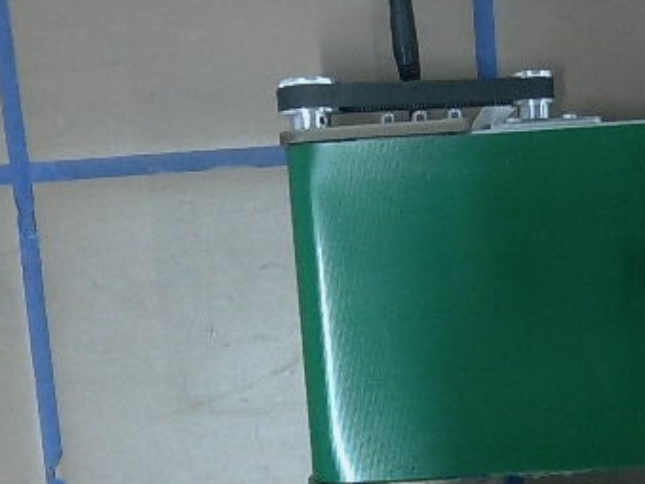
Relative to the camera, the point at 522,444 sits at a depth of 14.7 in.
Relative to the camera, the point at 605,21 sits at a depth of 16.9 in.
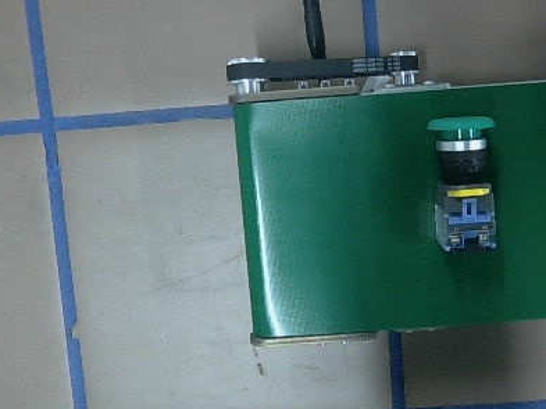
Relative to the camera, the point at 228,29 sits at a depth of 18.2 in.
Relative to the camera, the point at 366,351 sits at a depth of 18.8 in.
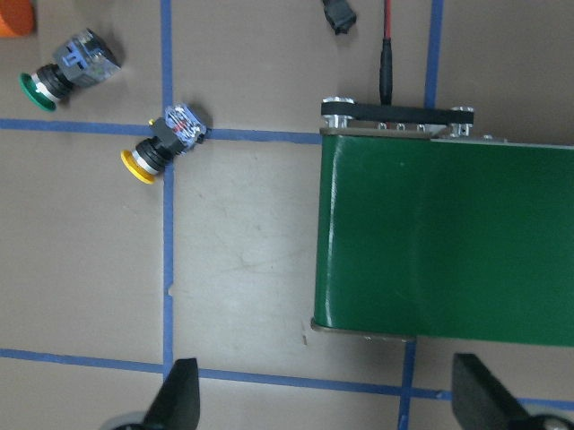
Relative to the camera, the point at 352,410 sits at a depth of 16.4 in.
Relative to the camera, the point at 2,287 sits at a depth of 16.8 in.
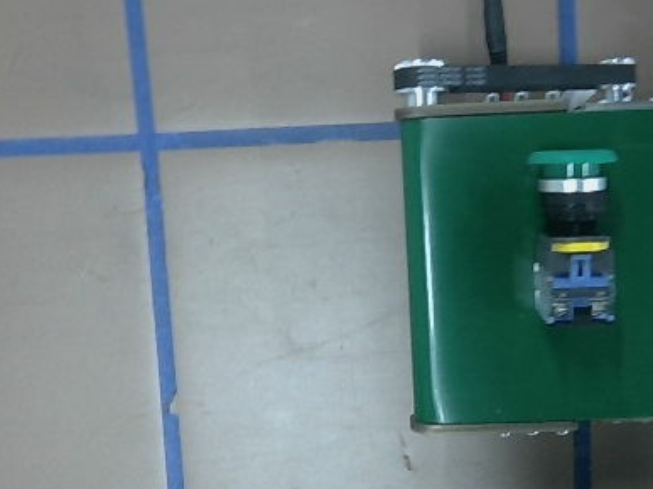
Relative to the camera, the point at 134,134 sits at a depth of 18.1 in.
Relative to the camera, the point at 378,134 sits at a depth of 17.4 in.
